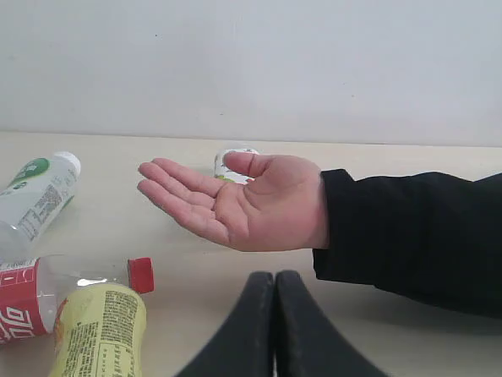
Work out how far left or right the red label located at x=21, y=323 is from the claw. 17.4 cm left or so.
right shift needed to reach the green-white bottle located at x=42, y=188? no
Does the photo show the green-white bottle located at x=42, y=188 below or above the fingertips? The green-white bottle located at x=42, y=188 appears above the fingertips in the photo.
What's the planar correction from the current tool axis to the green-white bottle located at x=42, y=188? It's 23.4 cm left and 8.0 cm down.
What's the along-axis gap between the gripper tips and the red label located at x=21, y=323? 14.5 cm.
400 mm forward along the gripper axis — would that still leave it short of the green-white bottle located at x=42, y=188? no
